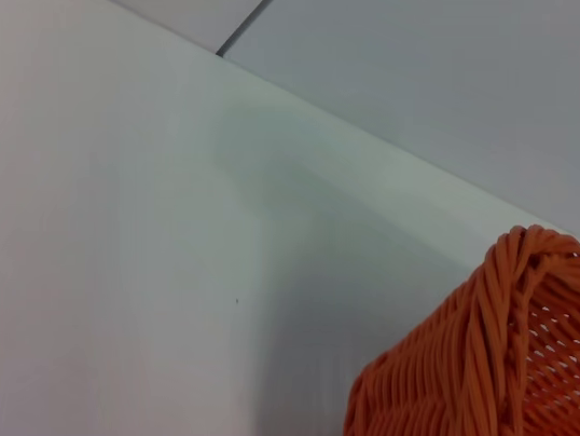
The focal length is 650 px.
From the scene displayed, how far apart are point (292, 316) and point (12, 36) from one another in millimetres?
167

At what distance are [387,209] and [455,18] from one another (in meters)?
0.110

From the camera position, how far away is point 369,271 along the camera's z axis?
0.345m

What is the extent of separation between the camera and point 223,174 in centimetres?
31.0

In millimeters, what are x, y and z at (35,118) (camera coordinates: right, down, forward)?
(-100, -39, 258)

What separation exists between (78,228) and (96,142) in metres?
0.042

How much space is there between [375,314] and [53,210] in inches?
6.53

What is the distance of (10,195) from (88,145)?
4.2 cm

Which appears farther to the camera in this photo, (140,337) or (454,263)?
(454,263)

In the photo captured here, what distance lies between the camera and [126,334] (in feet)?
0.793

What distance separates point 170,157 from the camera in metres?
0.294

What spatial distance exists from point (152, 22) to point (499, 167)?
251mm

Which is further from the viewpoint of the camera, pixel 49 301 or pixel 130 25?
pixel 130 25

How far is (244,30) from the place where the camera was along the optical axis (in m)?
0.336

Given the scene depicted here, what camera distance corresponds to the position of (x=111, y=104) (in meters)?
0.286

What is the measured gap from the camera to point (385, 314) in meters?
0.337

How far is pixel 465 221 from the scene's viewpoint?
0.430 meters

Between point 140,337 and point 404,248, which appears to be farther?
point 404,248

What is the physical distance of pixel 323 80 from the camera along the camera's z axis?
0.370m

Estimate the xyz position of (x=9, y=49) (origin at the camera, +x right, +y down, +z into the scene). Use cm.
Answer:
(-11.3, -6.8, 26.4)

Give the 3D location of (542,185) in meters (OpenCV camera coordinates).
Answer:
(0.178, -0.023, 0.466)
